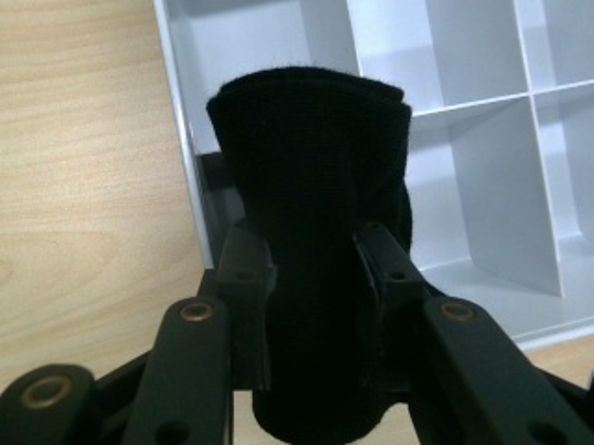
Distance of the white box near x=474, y=167 from camera < 10 cm? Yes or no? Not visible? Then just say "n/a". Answer: no
Give a pixel on a rolled black cloth, and its distance along the optical axis in centimeters. Not visible? Then just say "n/a". Answer: x=314, y=175, 8.6 cm
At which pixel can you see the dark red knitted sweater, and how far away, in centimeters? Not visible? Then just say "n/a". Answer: n/a
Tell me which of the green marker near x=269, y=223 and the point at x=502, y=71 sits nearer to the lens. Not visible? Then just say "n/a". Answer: n/a
Find the distance between the point at x=214, y=67 and the camera. Use centimeters. Answer: roughly 18.1 cm
